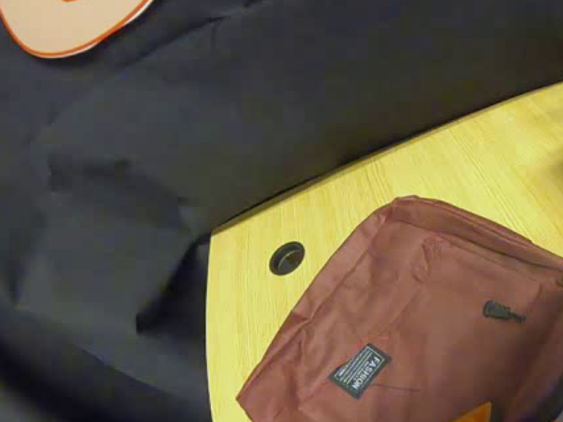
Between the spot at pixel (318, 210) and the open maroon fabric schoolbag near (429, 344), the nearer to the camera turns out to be the open maroon fabric schoolbag near (429, 344).
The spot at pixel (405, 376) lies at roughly 245 millimeters from the camera.
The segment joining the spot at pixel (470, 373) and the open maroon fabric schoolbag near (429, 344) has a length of 36 millimeters.
